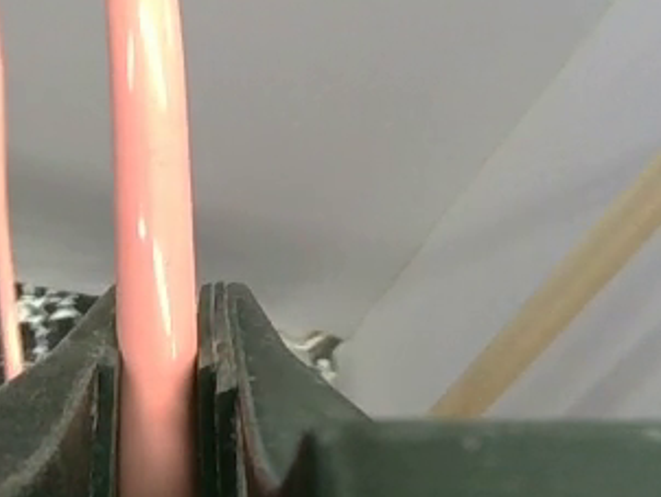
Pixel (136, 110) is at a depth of 11.9 cm.
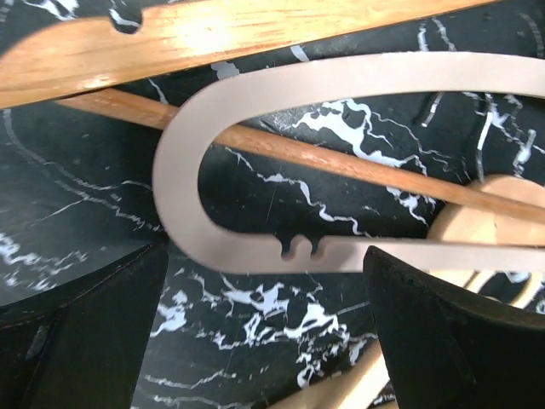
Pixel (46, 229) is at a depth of 13.7 cm.
